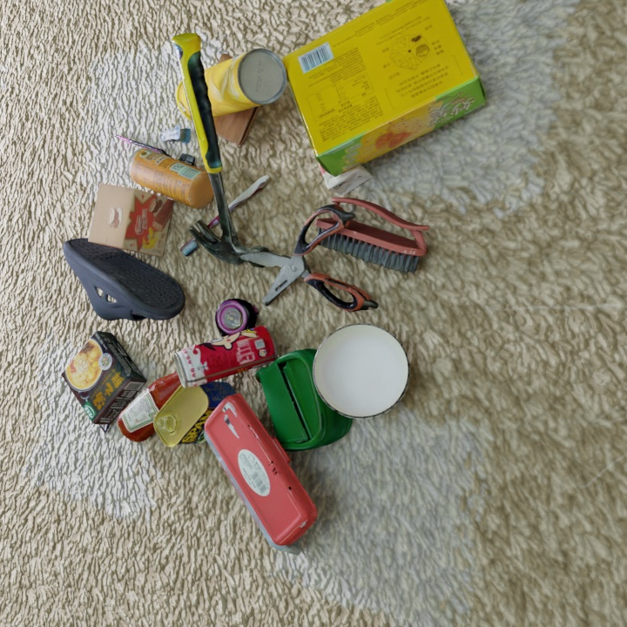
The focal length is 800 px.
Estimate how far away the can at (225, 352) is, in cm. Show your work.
Edge pixels: (177, 371), (273, 342)
Physical span parallel to the image plane ≈ 13.7 cm
Span in the image = sqrt((273 - 177)^2 + (371 - 342)^2) = 100 px
Distance from the camera = focal length * physical span / span in the image = 800 * 13.7 / 100 = 109.6 cm
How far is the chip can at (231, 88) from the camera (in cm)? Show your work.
Edge pixels: (177, 104), (285, 68)
Physical span parallel to the image plane ≈ 15.5 cm
Span in the image = sqrt((285 - 177)^2 + (104 - 68)^2) = 114 px
Distance from the camera = focal length * physical span / span in the image = 800 * 15.5 / 114 = 108.8 cm
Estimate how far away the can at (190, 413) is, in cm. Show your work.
Edge pixels: (217, 380), (168, 446)
Physical span parallel to the image plane ≈ 11.6 cm
Span in the image = sqrt((217 - 168)^2 + (446 - 380)^2) = 82 px
Distance from the camera = focal length * physical span / span in the image = 800 * 11.6 / 82 = 113.2 cm
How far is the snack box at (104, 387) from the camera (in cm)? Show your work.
Edge pixels: (127, 352), (80, 404)
Physical span parallel to the image plane ≈ 11.2 cm
Span in the image = sqrt((127 - 80)^2 + (404 - 352)^2) = 70 px
Distance from the camera = focal length * physical span / span in the image = 800 * 11.2 / 70 = 128.0 cm
